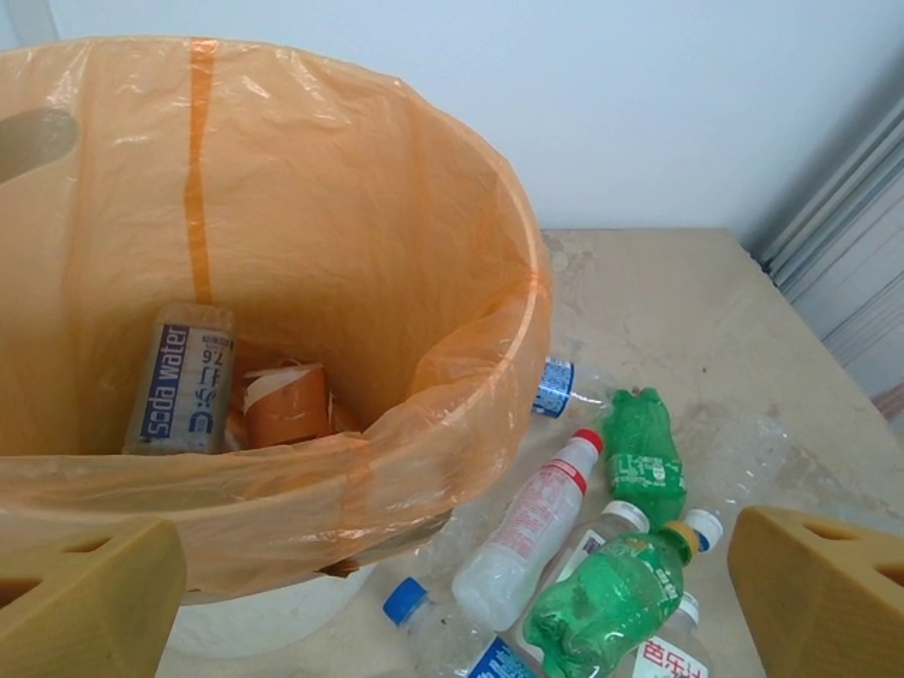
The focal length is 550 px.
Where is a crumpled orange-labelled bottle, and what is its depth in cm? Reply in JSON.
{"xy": [290, 403], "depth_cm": 37.2}
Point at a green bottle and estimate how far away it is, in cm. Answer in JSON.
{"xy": [608, 608], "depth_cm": 35.4}
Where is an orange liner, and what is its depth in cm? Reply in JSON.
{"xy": [283, 182], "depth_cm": 34.9}
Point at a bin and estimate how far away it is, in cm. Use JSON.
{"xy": [480, 325], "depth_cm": 21.3}
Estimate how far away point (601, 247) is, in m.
0.76
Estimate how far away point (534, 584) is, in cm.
38.8
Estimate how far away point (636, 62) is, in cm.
60.2
